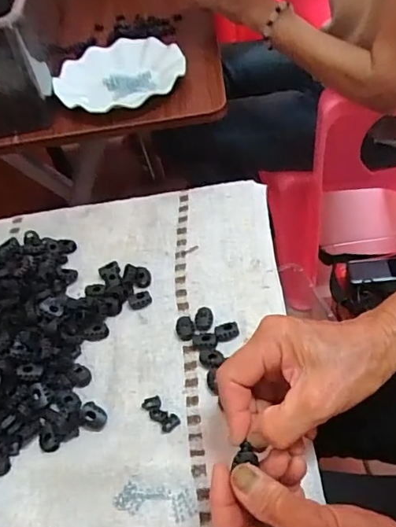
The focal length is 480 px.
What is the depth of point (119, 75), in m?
0.68
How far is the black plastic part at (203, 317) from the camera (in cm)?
44.8
